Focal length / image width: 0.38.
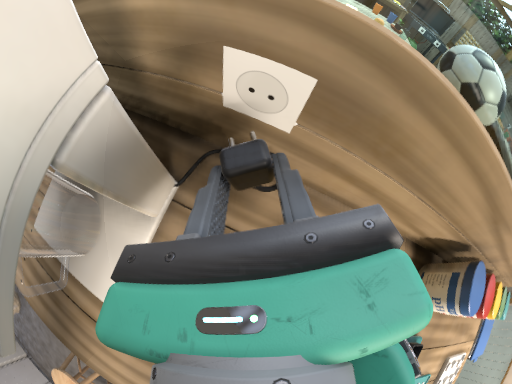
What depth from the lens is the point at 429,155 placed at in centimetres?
12.2

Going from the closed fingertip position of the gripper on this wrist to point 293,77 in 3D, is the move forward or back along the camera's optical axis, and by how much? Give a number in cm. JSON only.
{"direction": "back", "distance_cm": 2.3}

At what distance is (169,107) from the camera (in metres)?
0.237

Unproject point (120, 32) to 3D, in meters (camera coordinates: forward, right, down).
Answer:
(0.119, -0.144, -0.169)

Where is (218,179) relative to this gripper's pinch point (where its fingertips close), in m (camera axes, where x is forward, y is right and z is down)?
(-0.022, -0.021, 0.009)

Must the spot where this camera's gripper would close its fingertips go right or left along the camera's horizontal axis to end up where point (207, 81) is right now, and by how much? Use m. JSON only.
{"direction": "left", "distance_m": 0.043}

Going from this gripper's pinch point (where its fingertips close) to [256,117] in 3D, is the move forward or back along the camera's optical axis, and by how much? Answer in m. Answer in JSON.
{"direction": "forward", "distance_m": 0.042}

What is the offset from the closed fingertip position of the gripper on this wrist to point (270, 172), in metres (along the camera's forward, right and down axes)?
(-0.012, 0.015, 0.003)

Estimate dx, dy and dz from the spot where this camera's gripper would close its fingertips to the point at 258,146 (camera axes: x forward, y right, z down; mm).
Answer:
(-22, 6, -14)

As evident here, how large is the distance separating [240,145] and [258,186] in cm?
5.1

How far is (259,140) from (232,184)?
3.9 centimetres

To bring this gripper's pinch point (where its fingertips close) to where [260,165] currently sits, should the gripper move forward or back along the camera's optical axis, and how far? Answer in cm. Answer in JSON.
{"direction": "back", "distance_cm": 2.4}

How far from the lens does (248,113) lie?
0.631 ft

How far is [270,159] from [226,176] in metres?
0.032

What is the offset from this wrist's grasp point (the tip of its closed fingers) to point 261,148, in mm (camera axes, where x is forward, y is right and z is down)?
(-22, 8, -12)

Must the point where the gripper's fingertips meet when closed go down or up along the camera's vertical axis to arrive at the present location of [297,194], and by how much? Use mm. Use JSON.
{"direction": "down", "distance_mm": 19}

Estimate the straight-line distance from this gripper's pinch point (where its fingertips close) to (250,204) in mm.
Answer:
127

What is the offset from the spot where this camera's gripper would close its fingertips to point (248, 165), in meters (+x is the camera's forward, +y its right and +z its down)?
(-0.024, 0.000, 0.000)

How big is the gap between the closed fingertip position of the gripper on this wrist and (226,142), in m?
0.136

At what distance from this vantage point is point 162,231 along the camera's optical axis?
0.246 meters
